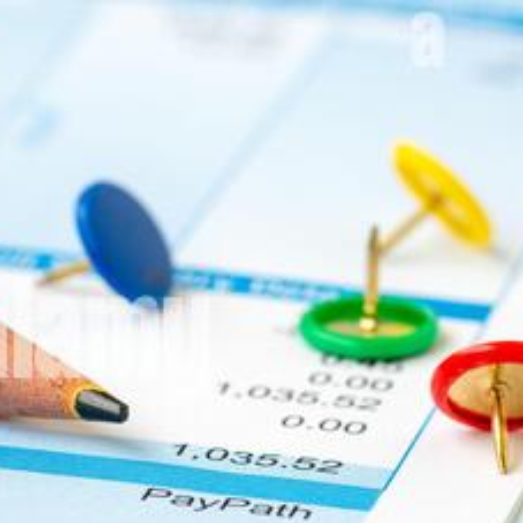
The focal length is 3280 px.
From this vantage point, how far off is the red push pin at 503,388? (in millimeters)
It's 216 millimeters away.

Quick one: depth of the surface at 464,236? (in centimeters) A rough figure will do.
The camera is 24 centimeters from the surface at 464,236.

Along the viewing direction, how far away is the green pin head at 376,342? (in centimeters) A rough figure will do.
Depth: 23 centimeters.

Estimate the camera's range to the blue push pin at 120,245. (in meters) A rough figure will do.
It's about 0.24 meters away.

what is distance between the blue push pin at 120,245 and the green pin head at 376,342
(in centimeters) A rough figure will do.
Straight line: 2 centimeters.

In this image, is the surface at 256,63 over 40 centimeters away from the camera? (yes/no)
no

